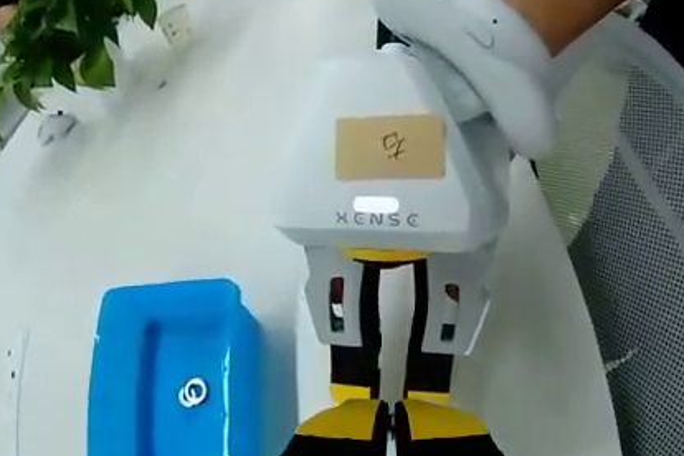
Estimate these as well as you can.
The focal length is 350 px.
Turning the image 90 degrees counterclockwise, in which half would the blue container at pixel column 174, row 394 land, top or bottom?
bottom
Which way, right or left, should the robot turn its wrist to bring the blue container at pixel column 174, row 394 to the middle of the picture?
left
